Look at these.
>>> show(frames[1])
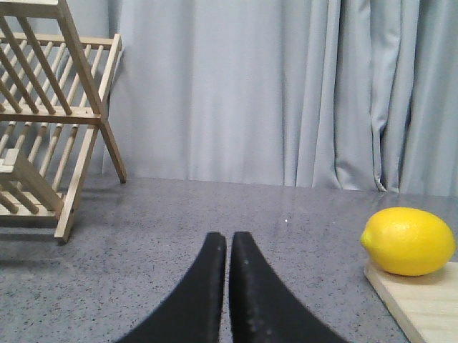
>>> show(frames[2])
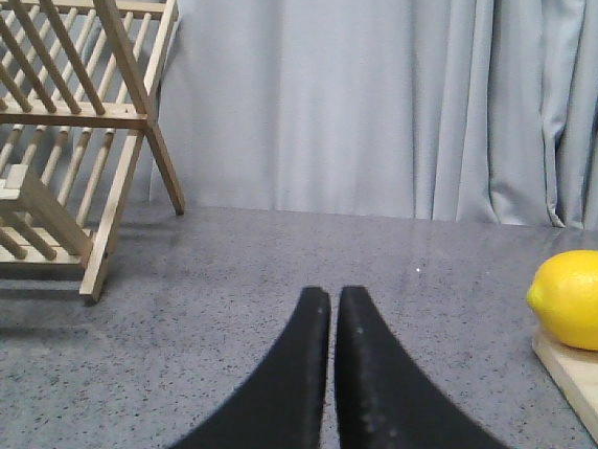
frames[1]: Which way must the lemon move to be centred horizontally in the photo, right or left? left
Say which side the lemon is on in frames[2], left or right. right
